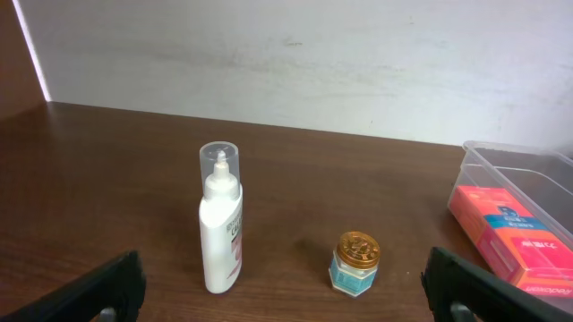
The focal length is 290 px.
Pixel (423, 306) is at a depth of 28 centimeters.
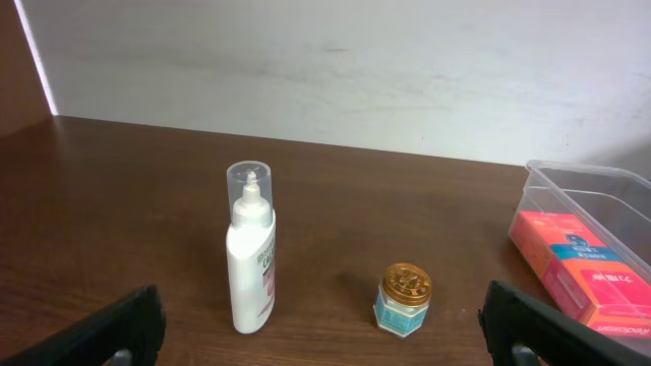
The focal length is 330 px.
Pixel (509, 176) is at a depth of 59 centimeters.
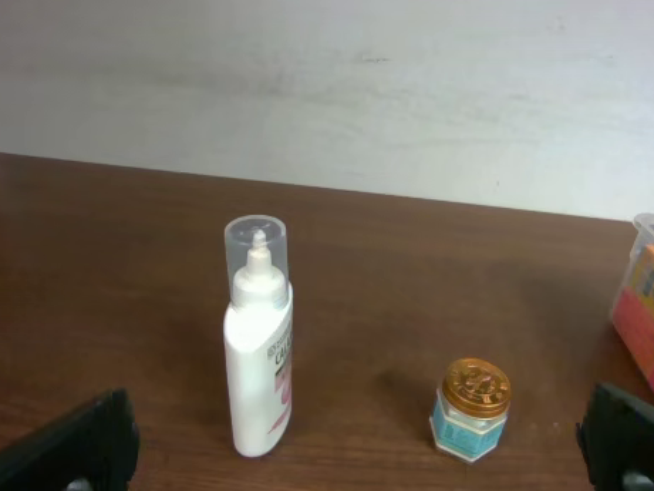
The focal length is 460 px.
Pixel (381, 157) is at a depth of 61 centimeters.
